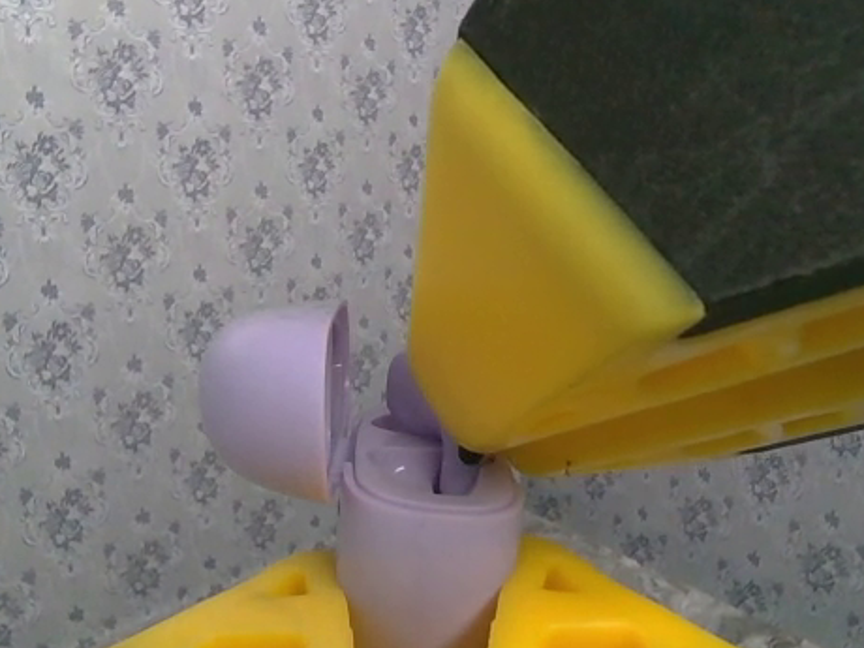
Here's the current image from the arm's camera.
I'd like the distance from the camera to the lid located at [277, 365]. 7.7 cm
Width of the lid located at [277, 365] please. 1.7 cm
